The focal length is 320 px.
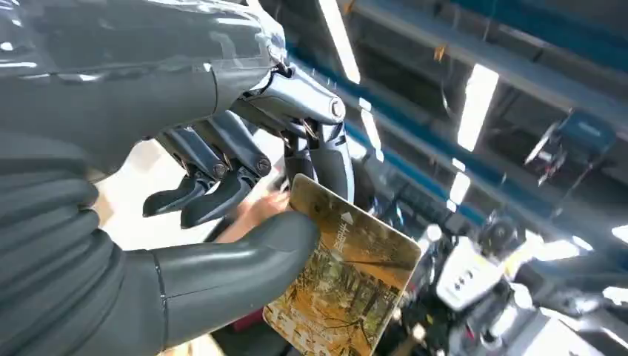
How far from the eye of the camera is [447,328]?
1956 mm

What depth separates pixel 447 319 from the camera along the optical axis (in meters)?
1.972
